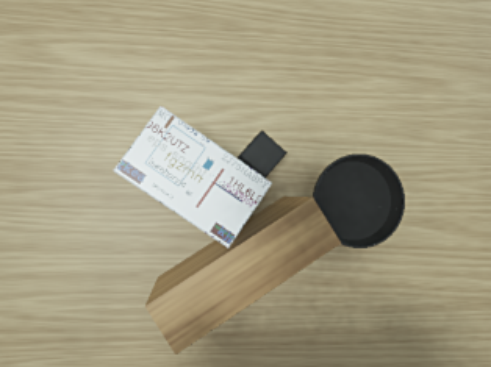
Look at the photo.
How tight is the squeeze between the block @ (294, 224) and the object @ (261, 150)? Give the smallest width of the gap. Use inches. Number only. 1
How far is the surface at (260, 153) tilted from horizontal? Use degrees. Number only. 0
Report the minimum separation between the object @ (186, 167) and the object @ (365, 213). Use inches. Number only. 2
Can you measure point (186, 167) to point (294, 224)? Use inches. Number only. 3
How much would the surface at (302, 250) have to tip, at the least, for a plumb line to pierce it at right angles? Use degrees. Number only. 0
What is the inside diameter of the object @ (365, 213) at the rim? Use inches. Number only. 3
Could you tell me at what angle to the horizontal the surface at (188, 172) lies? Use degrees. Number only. 0
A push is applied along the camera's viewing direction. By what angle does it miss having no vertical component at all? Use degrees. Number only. 84
